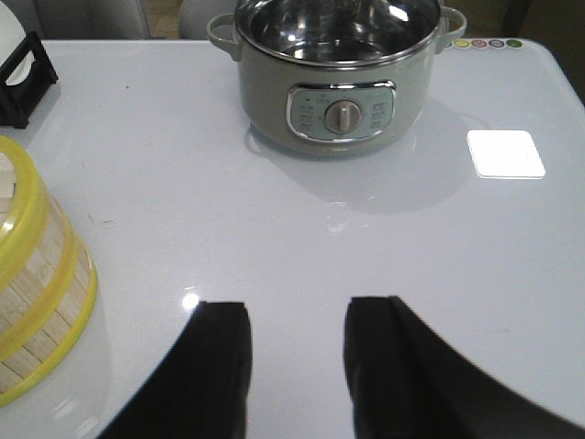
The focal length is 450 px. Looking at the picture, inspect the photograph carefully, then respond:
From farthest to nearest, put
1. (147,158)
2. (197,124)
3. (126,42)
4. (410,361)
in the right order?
(126,42), (197,124), (147,158), (410,361)

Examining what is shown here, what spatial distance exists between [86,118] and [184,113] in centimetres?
13.4

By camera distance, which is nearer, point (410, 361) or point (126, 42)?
point (410, 361)

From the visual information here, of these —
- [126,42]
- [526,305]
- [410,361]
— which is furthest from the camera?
[126,42]

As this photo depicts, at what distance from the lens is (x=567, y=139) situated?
0.587 meters

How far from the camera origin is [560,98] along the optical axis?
0.642m

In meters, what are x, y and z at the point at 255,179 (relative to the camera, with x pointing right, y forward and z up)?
(-0.045, 0.551, 0.049)

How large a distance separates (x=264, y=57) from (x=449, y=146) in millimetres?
266

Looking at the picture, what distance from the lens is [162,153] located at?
1.910 ft

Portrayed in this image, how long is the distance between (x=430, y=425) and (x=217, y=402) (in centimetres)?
3.6

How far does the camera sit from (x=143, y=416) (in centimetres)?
7.3

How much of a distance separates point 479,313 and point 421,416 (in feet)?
1.272

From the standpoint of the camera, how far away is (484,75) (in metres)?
0.679

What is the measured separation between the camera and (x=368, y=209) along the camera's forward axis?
51.7cm

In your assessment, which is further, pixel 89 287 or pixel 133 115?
pixel 133 115

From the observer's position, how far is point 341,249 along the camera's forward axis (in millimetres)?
482

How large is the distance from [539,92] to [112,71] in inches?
25.09

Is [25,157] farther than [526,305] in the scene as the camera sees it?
No

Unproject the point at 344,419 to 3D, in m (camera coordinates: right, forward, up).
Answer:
(0.042, 0.372, -0.161)

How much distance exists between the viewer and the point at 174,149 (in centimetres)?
58.7

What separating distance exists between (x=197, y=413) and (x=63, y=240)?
371 mm

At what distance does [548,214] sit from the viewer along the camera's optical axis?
508mm

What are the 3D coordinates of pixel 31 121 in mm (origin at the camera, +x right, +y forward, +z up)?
(-360, 625, 135)
